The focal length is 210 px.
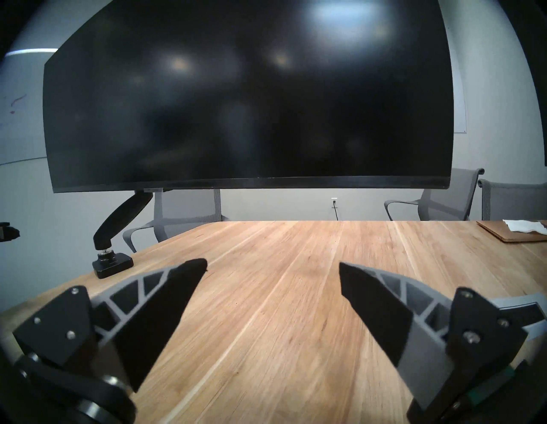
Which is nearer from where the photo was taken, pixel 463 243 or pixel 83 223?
pixel 463 243

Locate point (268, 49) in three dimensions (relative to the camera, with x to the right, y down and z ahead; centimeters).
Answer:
(-0.2, -18.8, 22.7)

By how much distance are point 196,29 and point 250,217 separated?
109.40 inches

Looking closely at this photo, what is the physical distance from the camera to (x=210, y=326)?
0.302 m

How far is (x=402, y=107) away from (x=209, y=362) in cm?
37.1

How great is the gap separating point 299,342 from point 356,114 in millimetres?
289

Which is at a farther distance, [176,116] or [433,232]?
[433,232]

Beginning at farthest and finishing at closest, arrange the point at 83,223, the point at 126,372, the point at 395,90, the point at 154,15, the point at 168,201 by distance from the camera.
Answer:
the point at 83,223 > the point at 168,201 > the point at 154,15 > the point at 395,90 > the point at 126,372

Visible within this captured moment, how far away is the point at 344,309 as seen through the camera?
31.4 cm

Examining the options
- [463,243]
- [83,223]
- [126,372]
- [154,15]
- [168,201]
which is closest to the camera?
[126,372]

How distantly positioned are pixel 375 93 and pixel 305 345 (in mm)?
312

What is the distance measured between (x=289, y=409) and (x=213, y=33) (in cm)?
44.3

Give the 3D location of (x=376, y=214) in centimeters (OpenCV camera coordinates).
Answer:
(121.4, 7.7, 231.2)

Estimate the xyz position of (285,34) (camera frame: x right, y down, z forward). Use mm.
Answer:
(18, -201, 217)

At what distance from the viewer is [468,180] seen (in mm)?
928

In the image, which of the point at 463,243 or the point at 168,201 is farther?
the point at 168,201

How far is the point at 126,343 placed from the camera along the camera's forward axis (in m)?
0.054

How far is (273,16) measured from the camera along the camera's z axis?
21.4 cm

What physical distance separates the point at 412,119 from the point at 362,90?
0.062 m

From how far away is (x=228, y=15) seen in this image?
0.751 ft

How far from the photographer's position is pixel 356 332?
0.869 ft

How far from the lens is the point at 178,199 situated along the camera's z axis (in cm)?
135.7

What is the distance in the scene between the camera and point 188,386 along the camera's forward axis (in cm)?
20.0
